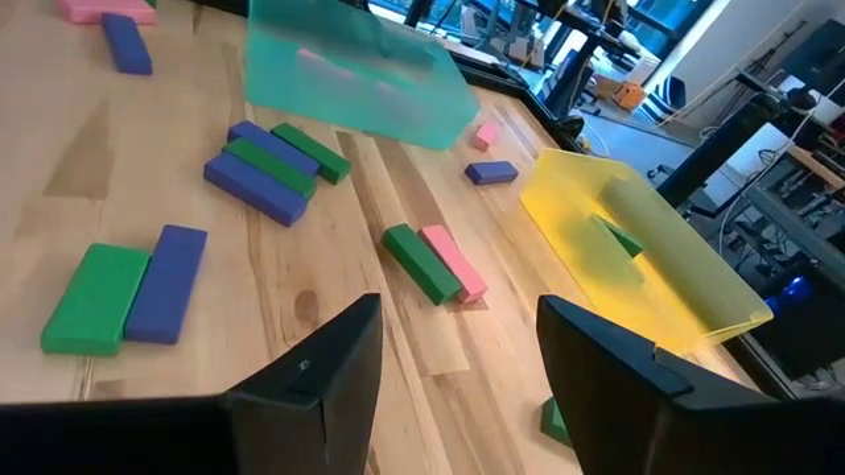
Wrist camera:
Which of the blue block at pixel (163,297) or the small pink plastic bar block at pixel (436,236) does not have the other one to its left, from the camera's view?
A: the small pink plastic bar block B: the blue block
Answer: B
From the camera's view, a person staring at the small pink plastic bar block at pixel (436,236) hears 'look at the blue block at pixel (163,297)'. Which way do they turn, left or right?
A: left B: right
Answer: A
